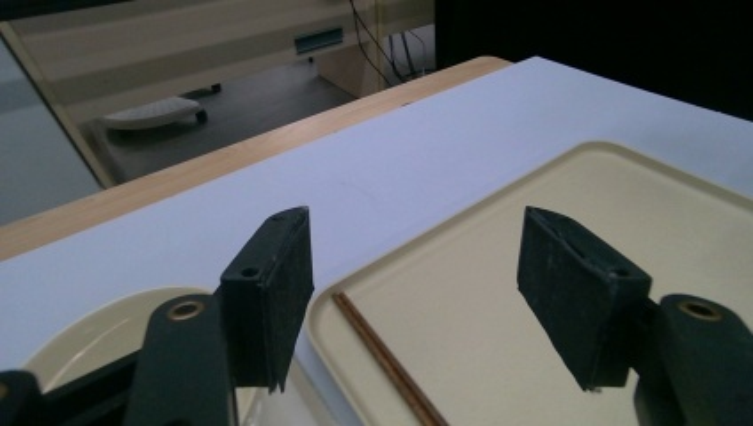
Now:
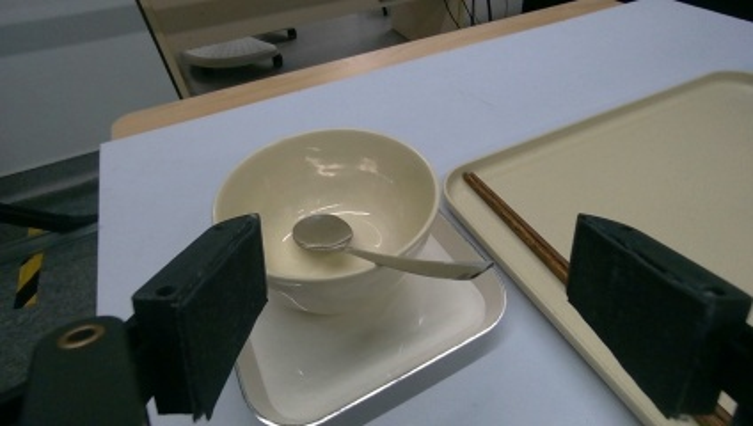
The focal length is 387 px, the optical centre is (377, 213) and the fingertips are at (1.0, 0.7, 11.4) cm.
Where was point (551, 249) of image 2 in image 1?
[416, 389]
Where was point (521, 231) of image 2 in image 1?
[386, 367]
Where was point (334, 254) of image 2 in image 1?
out of view
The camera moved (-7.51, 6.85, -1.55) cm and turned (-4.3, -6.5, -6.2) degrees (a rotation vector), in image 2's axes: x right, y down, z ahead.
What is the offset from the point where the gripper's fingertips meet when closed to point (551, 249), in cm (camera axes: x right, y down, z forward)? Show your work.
Same point in image 1: (416, 389)
Lens distortion: small
Without the rotation = (416, 389) rotated by (4.3, 6.5, 6.2) degrees = (442, 363)
Parallax in y = 363 - 249 = 114 px
Pixels from centre = 363 - 213 = 150 px
Depth = (focal length * move down - pixels from centre * move ahead) / parallax = (387 * 6.85 - 150 * (-1.55)) / 114 = (2650.95 - (-232.5)) / 114 = 2883.45 / 114 = 25.3 cm
Right of the camera = (x - centre x) * depth / focal length = (551 - 377) * 25.3 / 387 = 11.4 cm
Down from the camera = (y - centre y) * depth / focal length = (249 - 213) * 25.3 / 387 = 2.4 cm
Offset = (right, down, depth) - fingertips = (11.4, 2.4, 25.3) - (1.0, 0.7, 11.4) = (10.4, 1.7, 13.9) cm
Is that point where the fingertips would close? no
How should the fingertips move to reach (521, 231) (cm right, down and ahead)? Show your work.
Same point in image 1: (386, 367)
Lens distortion: small
Without the rotation = (386, 367) rotated by (4.3, 6.5, 6.2) degrees = (414, 338)
Parallax in x = 414 - 521 = -107 px
Pixels from centre = 414 - 377 = 37 px
Depth = (focal length * move right - pixels from centre * move ahead) / parallax = (387 * (-7.51) - 37 * (-1.55)) / (-107) = (-2906.37 - (-57.35)) / (-107) = -2849.02 / (-107) = 26.6 cm
Right of the camera = (x - centre x) * depth / focal length = (521 - 377) * 26.6 / 387 = 9.9 cm
Down from the camera = (y - centre y) * depth / focal length = (231 - 213) * 26.6 / 387 = 1.2 cm
Offset = (right, down, depth) - fingertips = (9.9, 1.2, 26.6) - (1.0, 0.7, 11.4) = (8.9, 0.5, 15.2) cm
Is that point where the fingertips would close? no
